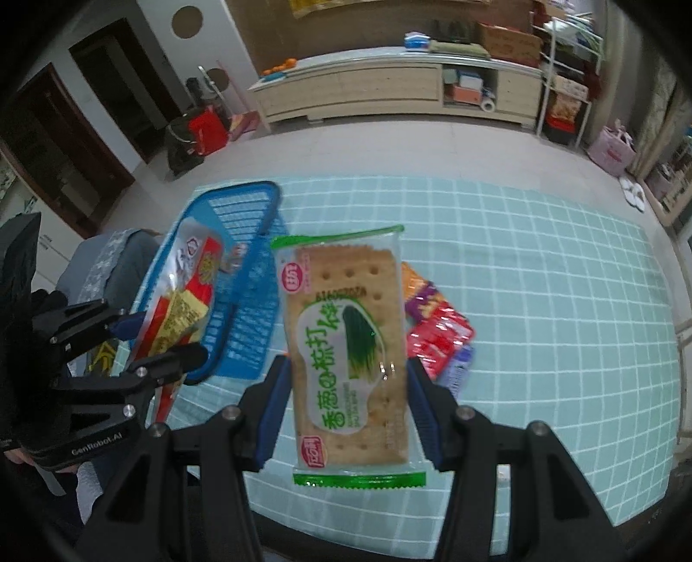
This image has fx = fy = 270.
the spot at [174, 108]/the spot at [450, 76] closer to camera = spot at [450, 76]
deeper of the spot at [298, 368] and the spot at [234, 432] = spot at [298, 368]
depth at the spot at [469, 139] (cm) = 107
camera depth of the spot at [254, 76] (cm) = 133
